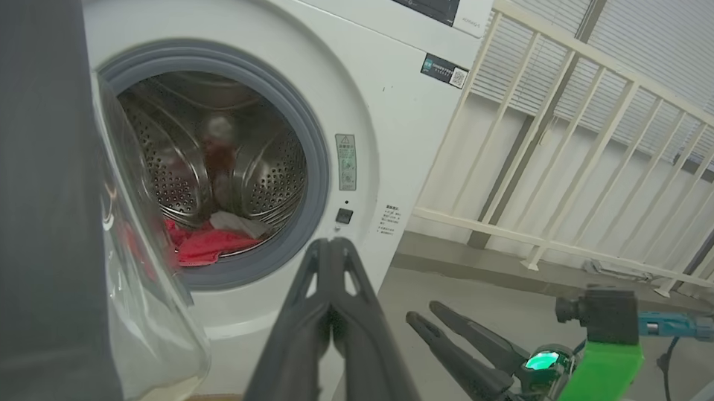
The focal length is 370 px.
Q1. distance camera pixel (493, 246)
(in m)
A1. About 1.910 m

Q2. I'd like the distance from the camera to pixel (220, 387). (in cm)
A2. About 56.2 cm

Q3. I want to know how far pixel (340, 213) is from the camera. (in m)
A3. About 0.519 m

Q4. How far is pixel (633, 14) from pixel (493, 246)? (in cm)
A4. About 120.7 cm

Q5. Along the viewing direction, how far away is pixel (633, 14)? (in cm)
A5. About 156.1 cm

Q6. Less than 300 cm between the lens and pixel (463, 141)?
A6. Yes

